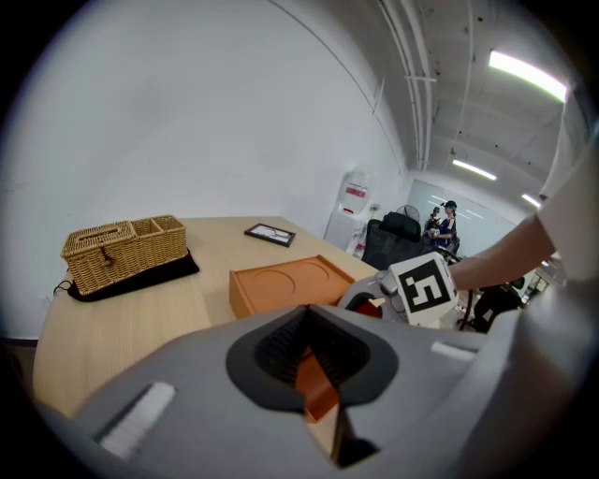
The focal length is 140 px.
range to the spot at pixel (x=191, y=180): 20.5 inches.
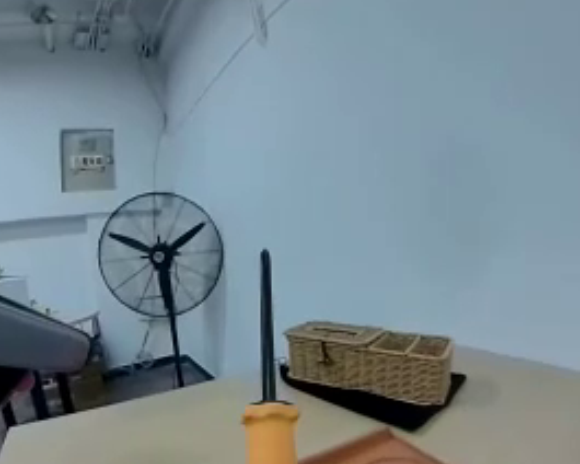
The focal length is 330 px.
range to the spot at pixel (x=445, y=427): 15.6 inches.
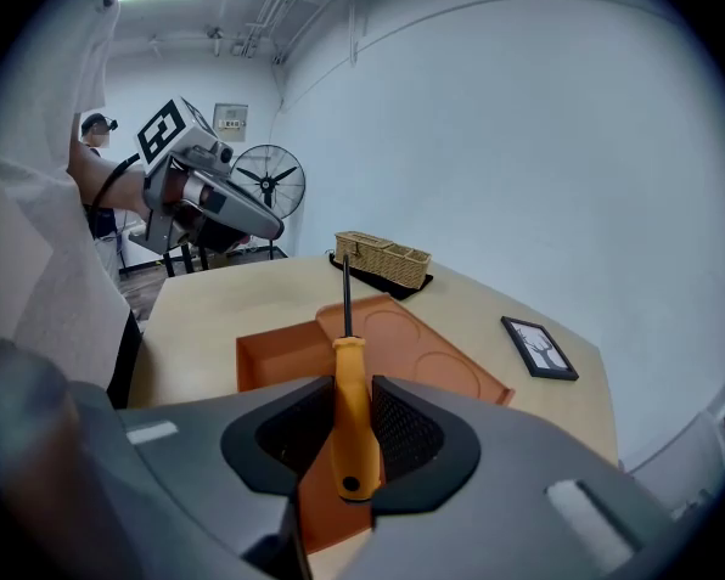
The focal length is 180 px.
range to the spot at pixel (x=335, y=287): 19.4 inches.
